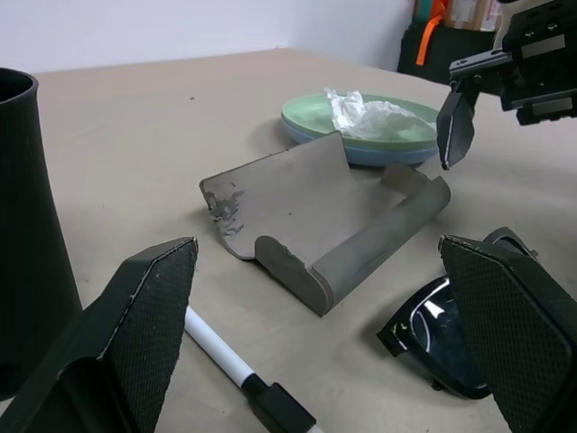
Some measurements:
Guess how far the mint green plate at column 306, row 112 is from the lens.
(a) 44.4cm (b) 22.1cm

(a) 44.4cm

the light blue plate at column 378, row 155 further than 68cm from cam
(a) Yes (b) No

(b) No

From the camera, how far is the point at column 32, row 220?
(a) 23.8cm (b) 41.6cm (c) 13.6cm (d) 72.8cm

(c) 13.6cm

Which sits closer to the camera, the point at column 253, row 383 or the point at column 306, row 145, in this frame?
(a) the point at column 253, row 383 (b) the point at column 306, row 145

(a) the point at column 253, row 383

